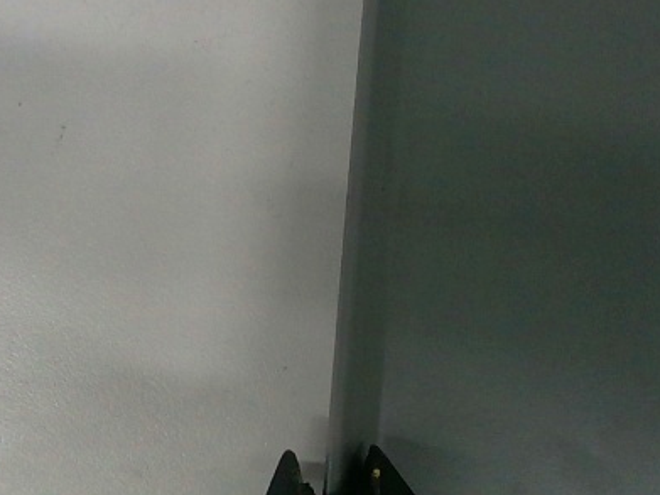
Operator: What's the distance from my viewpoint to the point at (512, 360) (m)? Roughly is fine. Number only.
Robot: 0.11
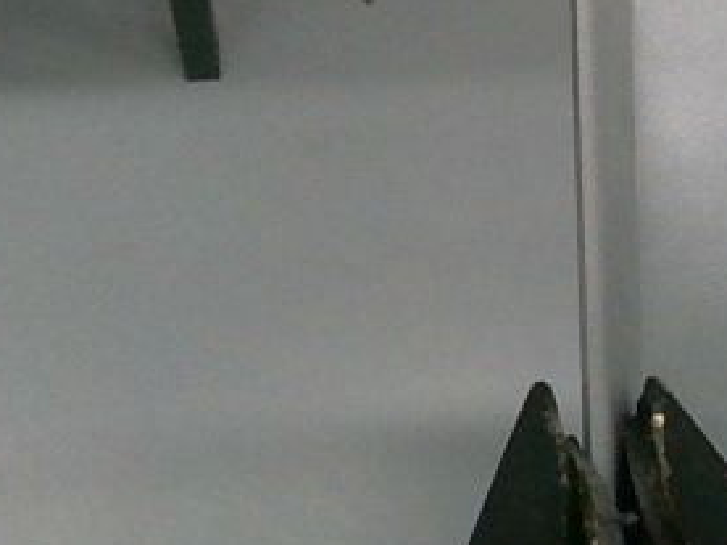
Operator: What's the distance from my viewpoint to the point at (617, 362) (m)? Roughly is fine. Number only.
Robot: 0.09
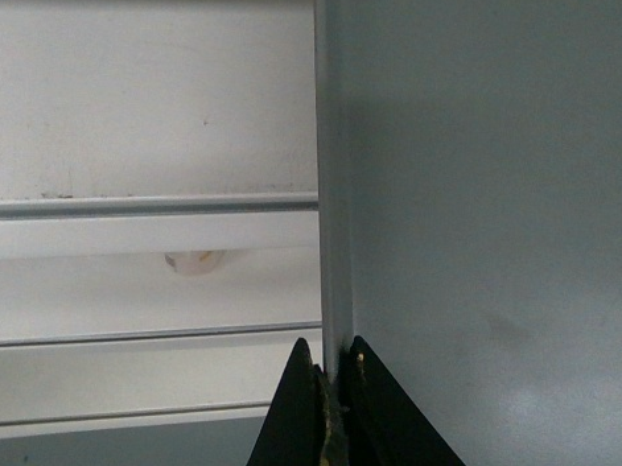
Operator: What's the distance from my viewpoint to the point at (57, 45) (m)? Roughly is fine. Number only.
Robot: 0.29
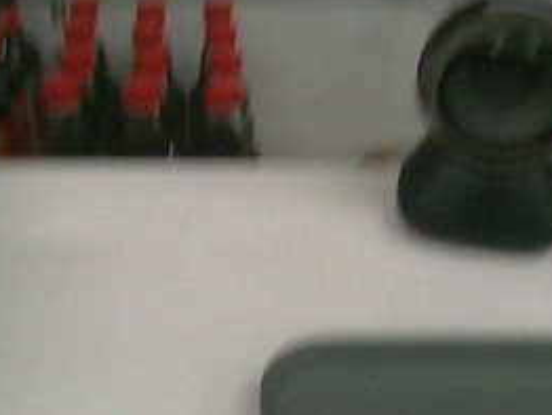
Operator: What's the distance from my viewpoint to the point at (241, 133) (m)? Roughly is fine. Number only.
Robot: 0.75
